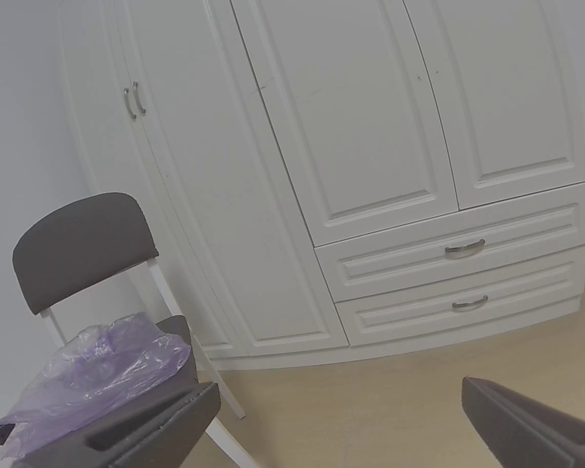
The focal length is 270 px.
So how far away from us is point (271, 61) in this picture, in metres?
0.607
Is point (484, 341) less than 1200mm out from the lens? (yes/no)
Yes
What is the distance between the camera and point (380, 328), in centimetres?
76.4
